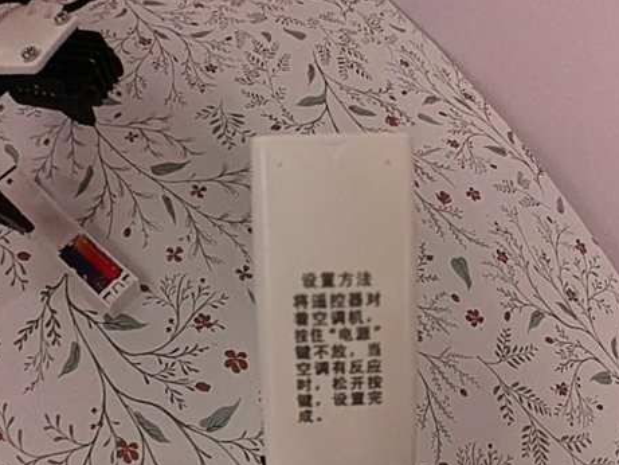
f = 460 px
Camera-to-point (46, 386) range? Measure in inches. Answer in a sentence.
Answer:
The distance from the camera to point (46, 386) is 10.1 inches.
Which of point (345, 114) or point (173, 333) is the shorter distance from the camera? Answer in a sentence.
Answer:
The nearer to the camera, of point (345, 114) and point (173, 333), is point (173, 333).
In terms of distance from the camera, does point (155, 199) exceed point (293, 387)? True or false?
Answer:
true
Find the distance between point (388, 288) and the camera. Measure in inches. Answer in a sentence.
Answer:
In camera coordinates, point (388, 288) has a depth of 3.0 inches.
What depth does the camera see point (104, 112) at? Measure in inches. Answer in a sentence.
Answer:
From the viewpoint of this photo, point (104, 112) is 15.5 inches away.
